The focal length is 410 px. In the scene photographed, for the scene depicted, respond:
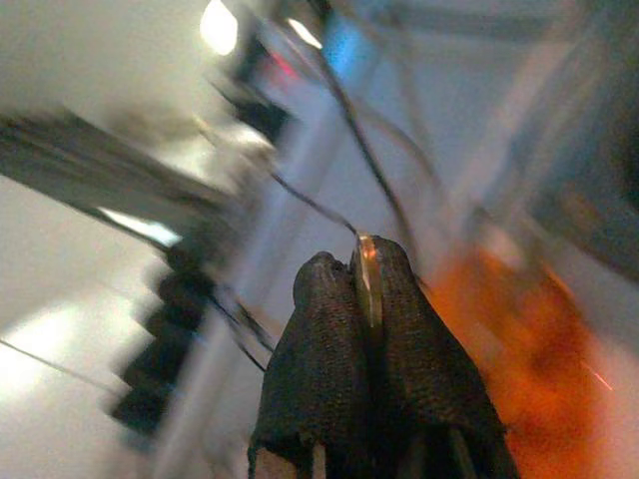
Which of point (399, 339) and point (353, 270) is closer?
point (399, 339)

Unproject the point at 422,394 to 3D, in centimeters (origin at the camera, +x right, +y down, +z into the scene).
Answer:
(1.4, 2.2, 5.7)

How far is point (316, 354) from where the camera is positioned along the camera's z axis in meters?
0.063

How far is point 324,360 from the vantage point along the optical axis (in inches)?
2.43

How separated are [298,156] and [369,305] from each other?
1.249 ft

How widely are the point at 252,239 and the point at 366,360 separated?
1.375ft

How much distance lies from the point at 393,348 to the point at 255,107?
47.4cm

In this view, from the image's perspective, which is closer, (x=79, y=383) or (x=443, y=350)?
(x=443, y=350)

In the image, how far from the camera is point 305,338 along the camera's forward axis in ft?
0.219

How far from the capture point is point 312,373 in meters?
0.060

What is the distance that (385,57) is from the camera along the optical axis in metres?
0.407

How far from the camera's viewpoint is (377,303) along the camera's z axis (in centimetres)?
7.2

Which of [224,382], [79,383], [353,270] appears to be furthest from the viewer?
[79,383]

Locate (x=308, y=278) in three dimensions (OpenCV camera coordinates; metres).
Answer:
(-0.003, 0.008, 0.084)

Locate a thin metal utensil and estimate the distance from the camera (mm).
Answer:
[364, 275], 78 mm

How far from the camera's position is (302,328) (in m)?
0.069

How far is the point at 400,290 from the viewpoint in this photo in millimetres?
73
